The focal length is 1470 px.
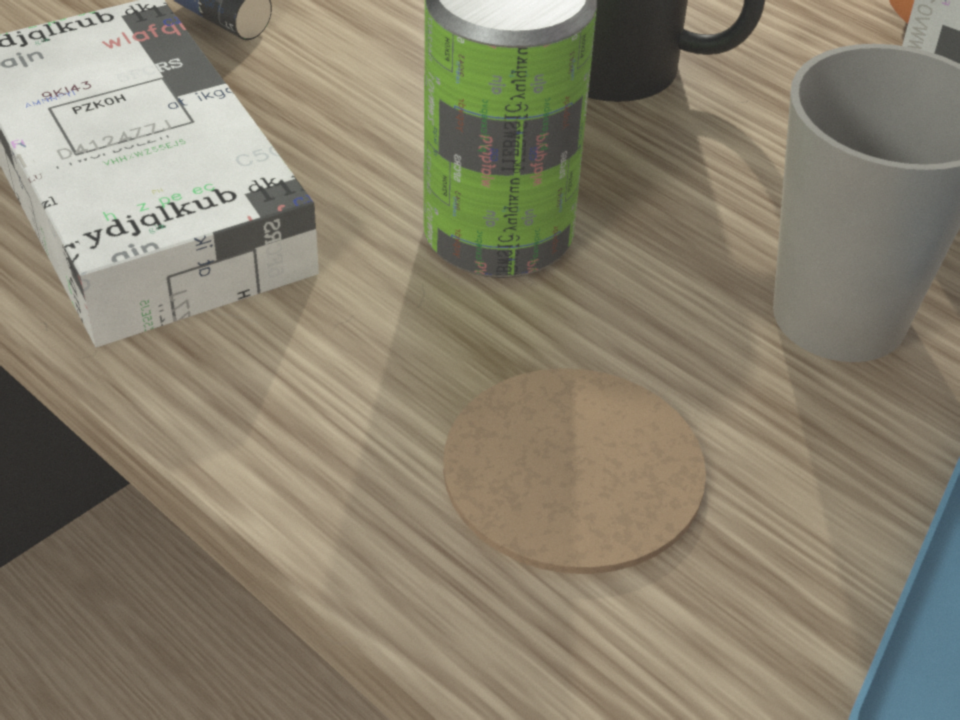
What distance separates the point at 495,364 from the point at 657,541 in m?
0.108

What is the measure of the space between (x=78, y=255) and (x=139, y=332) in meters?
0.043

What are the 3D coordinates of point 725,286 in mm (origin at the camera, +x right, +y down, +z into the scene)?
(105, -31, 630)

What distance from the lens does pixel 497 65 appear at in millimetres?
549

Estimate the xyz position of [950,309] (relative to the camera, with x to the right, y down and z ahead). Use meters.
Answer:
(0.199, -0.021, 0.624)

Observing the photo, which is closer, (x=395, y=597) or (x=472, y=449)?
(x=395, y=597)

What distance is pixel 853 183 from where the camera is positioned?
528 millimetres

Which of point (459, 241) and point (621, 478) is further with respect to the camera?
point (459, 241)

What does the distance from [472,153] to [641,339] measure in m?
0.103

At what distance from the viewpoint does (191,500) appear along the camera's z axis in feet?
1.771

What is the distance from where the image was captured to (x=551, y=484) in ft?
1.781

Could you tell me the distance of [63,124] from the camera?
63.0 centimetres

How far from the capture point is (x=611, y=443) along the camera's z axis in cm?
55.8

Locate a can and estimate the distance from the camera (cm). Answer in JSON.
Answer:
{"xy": [504, 130], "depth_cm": 57.0}

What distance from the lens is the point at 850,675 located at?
1.618ft

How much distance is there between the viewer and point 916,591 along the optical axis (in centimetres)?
51.5

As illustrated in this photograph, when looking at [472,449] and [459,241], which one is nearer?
[472,449]

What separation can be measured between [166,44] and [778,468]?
0.338 meters
